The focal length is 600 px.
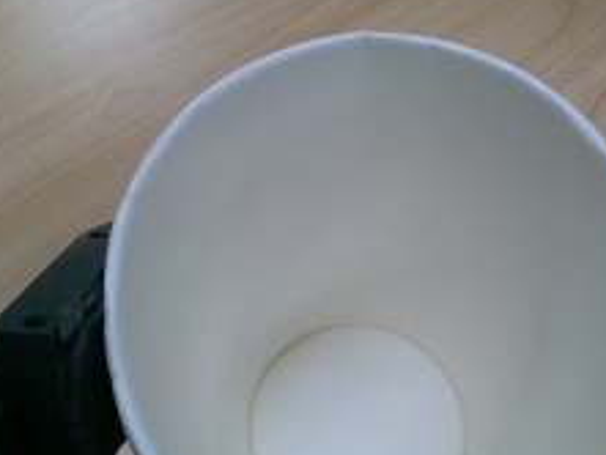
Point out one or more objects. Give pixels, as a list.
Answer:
- cup (388, 289)

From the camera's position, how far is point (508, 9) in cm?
24.2

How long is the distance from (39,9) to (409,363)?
191 millimetres

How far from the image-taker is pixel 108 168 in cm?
19.3

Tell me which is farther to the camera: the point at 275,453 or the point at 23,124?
the point at 23,124

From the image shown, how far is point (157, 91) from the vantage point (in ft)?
0.688

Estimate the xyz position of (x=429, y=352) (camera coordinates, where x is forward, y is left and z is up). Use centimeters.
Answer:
(13.4, -2.8, -2.8)

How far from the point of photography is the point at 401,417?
0.410ft

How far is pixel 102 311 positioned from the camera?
0.244ft

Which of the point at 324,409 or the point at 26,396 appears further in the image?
the point at 324,409

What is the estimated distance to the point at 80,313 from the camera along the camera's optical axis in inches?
2.80

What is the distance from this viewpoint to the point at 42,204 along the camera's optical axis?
0.185 metres

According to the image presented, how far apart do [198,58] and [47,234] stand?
0.084 metres

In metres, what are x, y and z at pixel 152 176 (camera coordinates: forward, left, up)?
(0.077, 0.020, 0.007)

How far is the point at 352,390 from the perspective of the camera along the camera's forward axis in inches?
5.20

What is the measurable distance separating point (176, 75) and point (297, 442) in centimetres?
14.1

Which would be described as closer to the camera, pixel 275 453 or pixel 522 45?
pixel 275 453

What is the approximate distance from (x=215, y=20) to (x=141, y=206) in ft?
0.559
